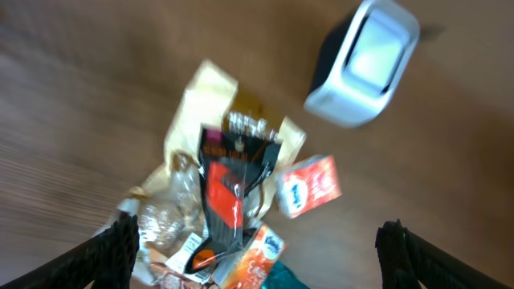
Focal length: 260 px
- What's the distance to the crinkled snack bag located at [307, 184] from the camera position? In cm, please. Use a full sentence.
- In camera coordinates, the crinkled snack bag located at [307, 184] has a depth of 30.1 cm.
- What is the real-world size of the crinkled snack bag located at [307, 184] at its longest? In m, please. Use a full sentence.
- The longest visible dimension of the crinkled snack bag located at [307, 184] is 0.079 m.
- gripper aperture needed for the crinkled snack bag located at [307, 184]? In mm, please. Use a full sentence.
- A grasp on the crinkled snack bag located at [307, 184] requires a jaw opening of about 55 mm.
